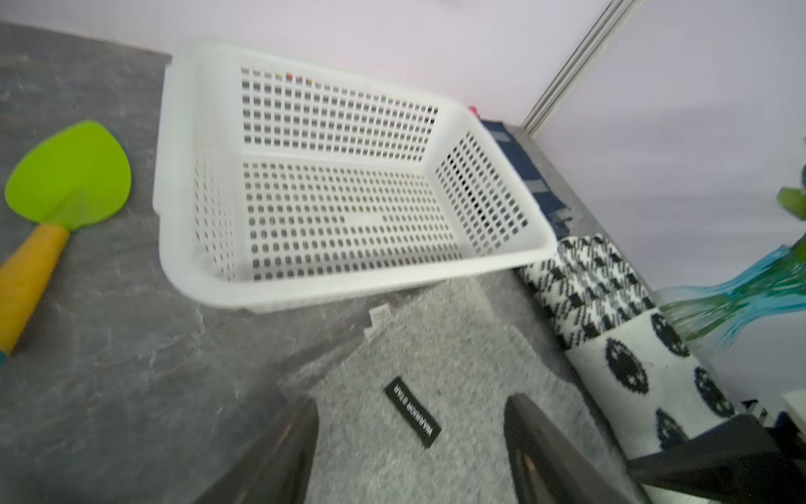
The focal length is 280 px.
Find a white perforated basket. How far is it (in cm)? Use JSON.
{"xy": [337, 184], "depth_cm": 36.4}
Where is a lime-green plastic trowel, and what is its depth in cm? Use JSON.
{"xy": [74, 166], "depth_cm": 24.8}
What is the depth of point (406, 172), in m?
0.438
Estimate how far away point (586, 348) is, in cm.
34.3
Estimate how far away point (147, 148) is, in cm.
29.3
